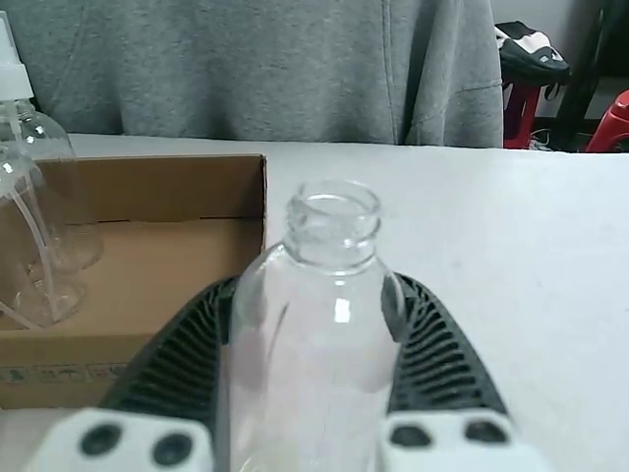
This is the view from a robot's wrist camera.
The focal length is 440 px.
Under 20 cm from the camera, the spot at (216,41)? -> nope
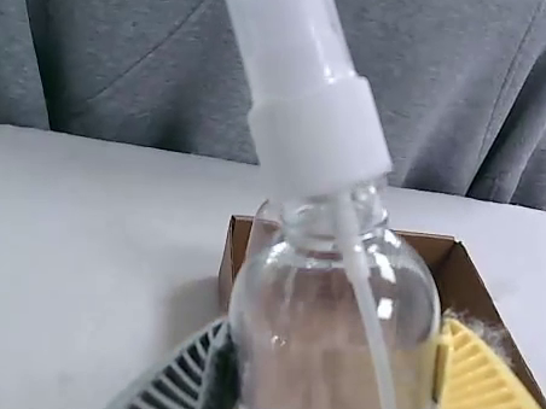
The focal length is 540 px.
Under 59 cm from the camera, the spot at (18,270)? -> yep
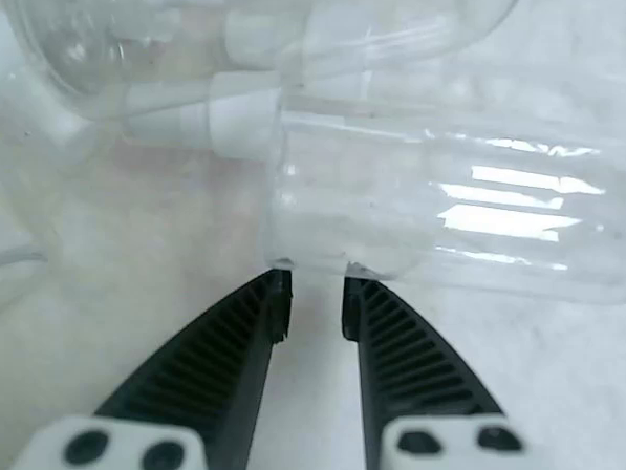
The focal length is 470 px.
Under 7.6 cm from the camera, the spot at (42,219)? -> nope
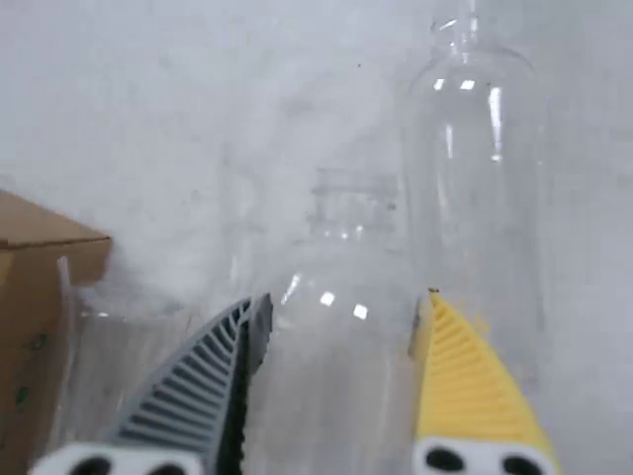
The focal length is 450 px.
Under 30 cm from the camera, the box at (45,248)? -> yep
